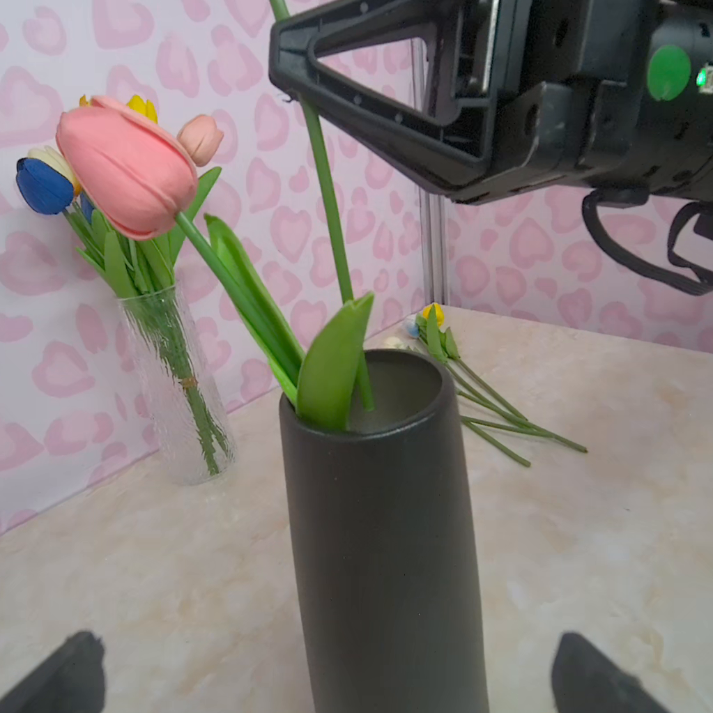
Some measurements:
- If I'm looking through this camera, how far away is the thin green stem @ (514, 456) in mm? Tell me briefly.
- 466 mm or so.
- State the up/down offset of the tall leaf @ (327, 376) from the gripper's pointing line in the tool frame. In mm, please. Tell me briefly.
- Roughly 23 mm up.
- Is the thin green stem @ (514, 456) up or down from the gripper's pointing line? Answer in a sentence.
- Move down.
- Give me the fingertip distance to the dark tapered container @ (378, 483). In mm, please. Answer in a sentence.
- The dark tapered container is 73 mm away.
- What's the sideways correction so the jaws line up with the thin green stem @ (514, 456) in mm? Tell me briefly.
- Around 196 mm to the right.
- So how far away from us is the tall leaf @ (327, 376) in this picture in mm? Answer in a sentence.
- That's 153 mm.
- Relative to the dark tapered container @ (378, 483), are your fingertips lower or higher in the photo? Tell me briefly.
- In the photo, the fingertips appear lower than the dark tapered container @ (378, 483).
